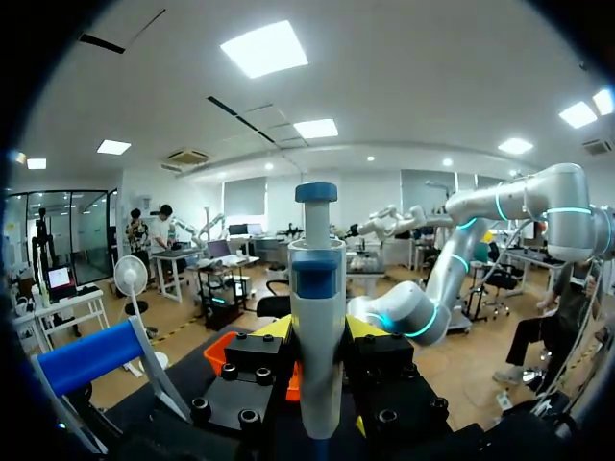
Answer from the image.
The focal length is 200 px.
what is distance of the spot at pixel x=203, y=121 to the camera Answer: About 2.12 meters.
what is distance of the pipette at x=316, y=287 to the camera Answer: About 0.08 meters.
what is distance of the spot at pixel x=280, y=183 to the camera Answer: About 5.45 meters.
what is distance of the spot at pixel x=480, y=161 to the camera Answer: About 3.21 meters.
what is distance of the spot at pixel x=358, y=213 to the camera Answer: About 5.10 meters.
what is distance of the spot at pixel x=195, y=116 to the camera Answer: About 1.94 meters.
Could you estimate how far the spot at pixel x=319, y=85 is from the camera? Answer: About 1.72 meters.
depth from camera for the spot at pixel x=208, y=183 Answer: About 5.52 meters.
